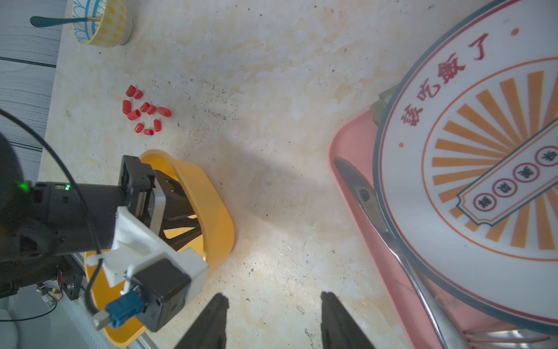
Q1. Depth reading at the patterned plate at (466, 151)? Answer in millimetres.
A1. 149 mm

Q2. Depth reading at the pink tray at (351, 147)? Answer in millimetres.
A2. 198 mm

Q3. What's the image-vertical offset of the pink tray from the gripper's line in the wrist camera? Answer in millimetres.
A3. up by 31 mm

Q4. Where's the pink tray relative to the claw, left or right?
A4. right

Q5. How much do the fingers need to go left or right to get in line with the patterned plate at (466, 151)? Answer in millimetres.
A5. right by 145 mm

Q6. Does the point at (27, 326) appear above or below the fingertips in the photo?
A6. below

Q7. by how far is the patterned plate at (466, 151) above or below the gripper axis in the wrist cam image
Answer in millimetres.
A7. up by 42 mm

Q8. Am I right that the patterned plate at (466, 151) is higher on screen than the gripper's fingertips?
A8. yes

